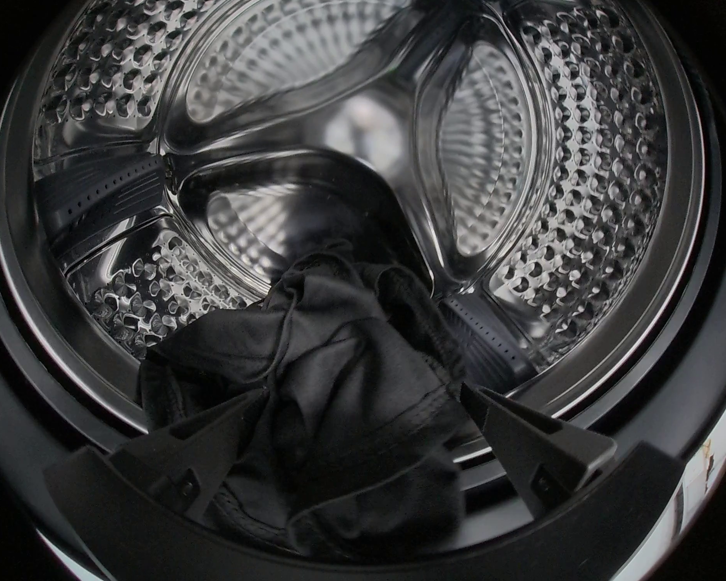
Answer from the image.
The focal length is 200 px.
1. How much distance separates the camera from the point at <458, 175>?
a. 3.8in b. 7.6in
b
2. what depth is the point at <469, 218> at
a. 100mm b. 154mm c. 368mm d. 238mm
d
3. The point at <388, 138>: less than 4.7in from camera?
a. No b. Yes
a
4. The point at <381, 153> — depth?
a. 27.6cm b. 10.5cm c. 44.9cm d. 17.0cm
d
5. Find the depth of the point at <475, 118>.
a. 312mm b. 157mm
b
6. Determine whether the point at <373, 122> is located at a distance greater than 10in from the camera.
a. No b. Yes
a
